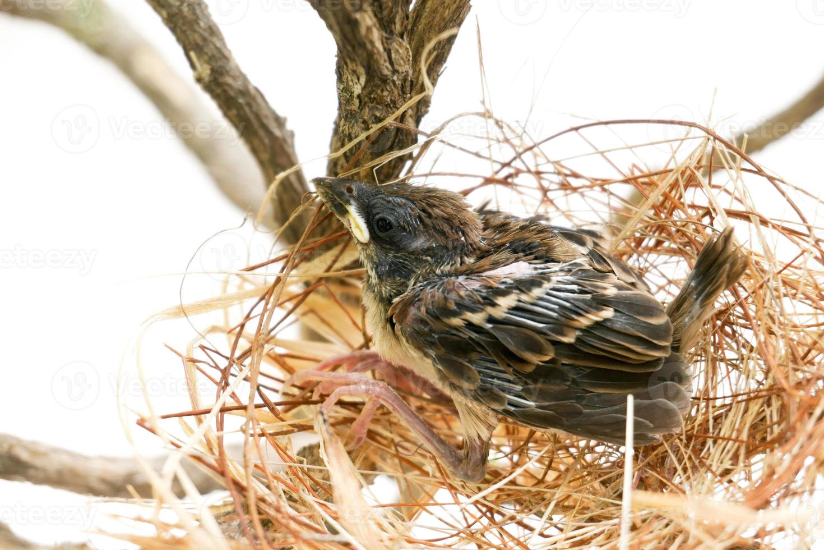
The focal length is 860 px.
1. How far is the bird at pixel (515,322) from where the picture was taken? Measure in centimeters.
15 centimeters.
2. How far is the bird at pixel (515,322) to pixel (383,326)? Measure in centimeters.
3 centimeters.
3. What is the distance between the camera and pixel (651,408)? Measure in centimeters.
15 centimeters.
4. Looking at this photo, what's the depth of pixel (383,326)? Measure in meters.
0.18 meters.
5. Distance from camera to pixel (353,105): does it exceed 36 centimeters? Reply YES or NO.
NO.
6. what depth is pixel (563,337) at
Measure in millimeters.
154 millimeters.
